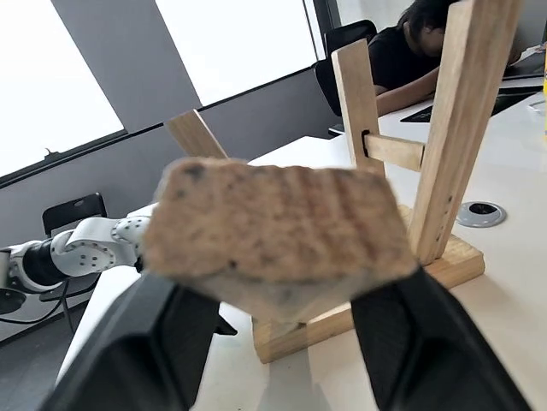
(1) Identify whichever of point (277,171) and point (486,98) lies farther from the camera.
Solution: Point (486,98)
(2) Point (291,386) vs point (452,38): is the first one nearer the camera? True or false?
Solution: False
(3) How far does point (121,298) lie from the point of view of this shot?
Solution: 0.062 metres
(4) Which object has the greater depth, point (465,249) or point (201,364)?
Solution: Point (465,249)
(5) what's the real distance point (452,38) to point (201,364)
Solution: 0.204 metres
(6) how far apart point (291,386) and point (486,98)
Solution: 0.256 metres
